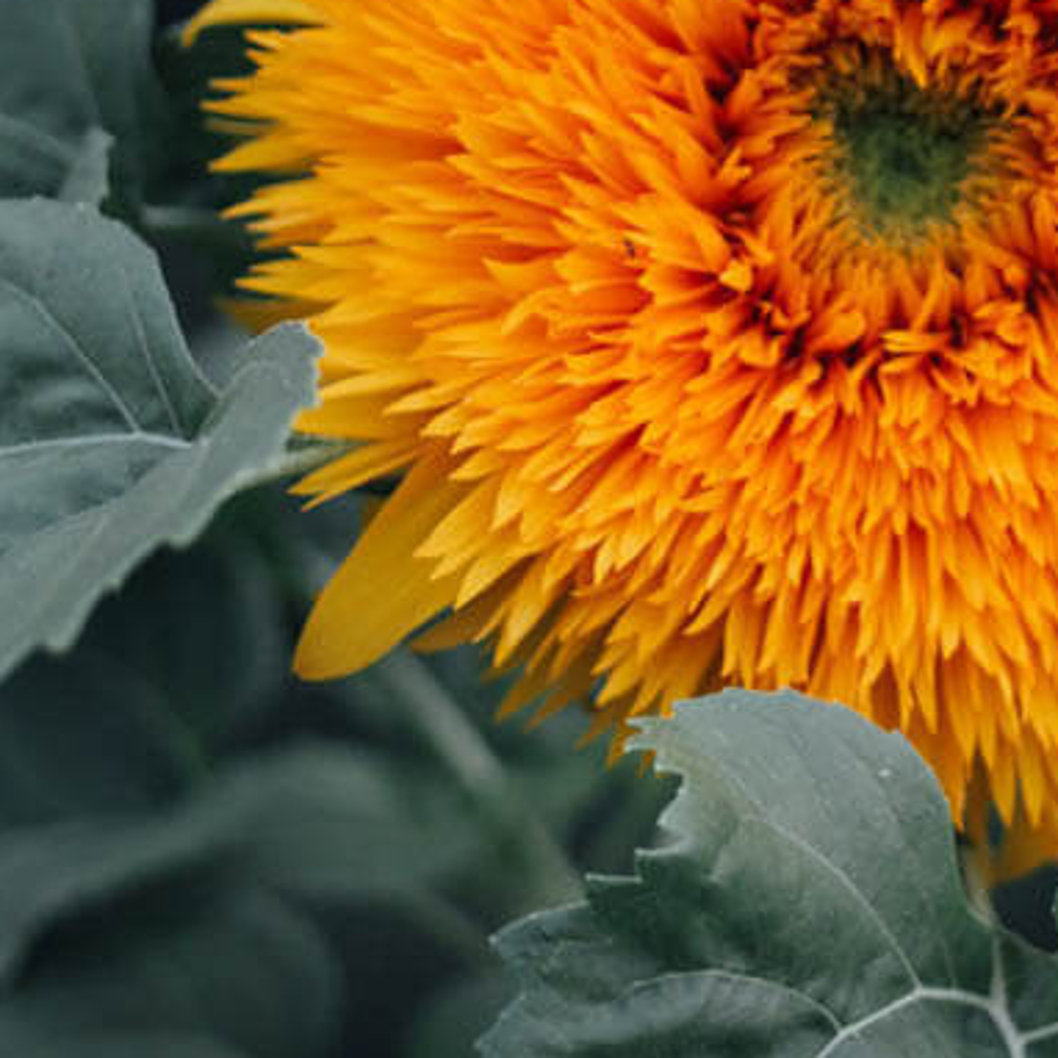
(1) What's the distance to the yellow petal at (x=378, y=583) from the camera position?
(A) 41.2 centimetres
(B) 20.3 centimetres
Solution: A
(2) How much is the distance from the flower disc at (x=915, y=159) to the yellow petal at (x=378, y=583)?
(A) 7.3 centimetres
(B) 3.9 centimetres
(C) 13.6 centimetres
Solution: A
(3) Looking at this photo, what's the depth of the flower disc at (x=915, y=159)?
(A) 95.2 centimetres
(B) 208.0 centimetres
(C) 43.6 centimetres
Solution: C
